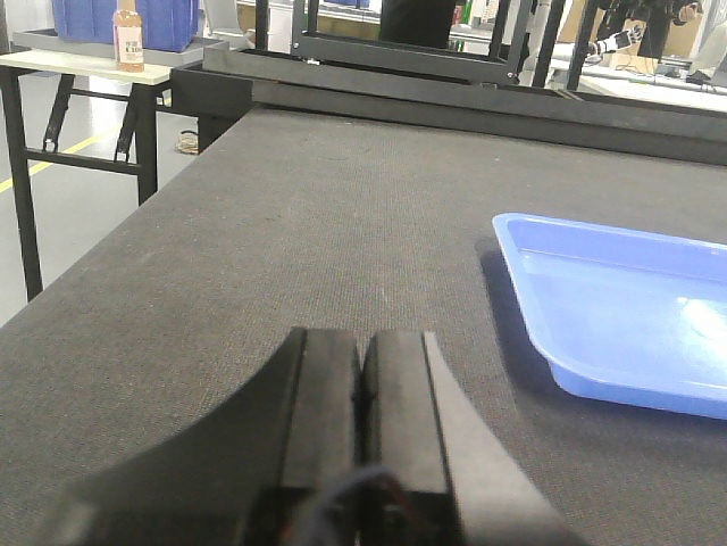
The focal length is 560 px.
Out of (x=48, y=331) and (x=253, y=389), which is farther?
(x=48, y=331)

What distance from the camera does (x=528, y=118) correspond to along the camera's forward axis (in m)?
0.99

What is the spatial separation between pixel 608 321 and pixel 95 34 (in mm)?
1306

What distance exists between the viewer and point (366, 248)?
20.24 inches

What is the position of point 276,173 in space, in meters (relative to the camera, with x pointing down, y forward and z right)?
(-0.089, 0.669, -0.088)

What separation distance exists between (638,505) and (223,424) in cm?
26.9

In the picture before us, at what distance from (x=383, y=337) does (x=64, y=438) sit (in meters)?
0.23

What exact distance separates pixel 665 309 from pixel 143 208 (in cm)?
46.3

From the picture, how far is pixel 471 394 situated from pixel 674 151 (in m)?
0.85

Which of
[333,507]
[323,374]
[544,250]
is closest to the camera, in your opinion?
[333,507]

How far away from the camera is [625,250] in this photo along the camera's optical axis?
0.52 metres

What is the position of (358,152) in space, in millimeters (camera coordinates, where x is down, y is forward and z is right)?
(-136, 804, 11)

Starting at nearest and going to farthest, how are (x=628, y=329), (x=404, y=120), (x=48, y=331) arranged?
(x=48, y=331) → (x=628, y=329) → (x=404, y=120)

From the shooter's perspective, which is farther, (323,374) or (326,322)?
(326,322)

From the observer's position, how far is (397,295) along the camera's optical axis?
1.434ft

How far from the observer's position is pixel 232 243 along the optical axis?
0.48m

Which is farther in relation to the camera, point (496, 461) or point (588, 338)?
point (588, 338)

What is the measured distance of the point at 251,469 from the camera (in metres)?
0.07

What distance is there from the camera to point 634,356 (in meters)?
0.40

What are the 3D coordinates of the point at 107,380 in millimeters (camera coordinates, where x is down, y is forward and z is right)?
(72, 306, -132)

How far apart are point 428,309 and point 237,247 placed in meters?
0.17

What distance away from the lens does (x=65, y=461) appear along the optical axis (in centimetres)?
25.5

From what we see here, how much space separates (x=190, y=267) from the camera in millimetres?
433
